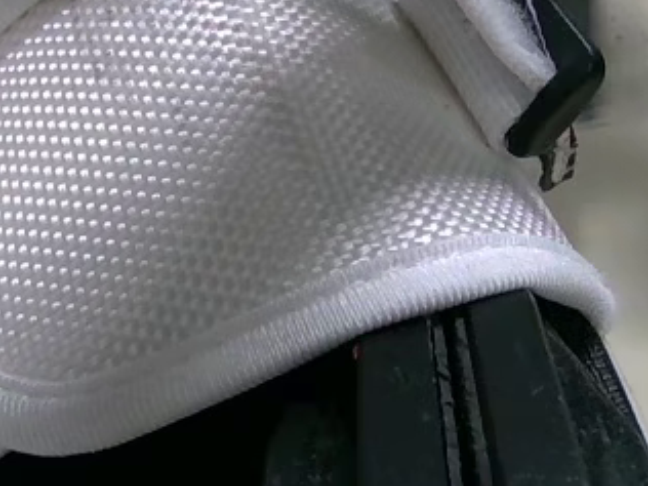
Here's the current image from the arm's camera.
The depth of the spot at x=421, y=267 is 70mm.
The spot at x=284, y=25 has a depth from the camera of 80mm.
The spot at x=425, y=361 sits 65mm from the camera.
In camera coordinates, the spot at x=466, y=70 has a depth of 89mm.
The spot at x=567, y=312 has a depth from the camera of 81mm.
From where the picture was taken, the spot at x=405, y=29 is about 92mm away.
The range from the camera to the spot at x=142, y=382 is 78mm.
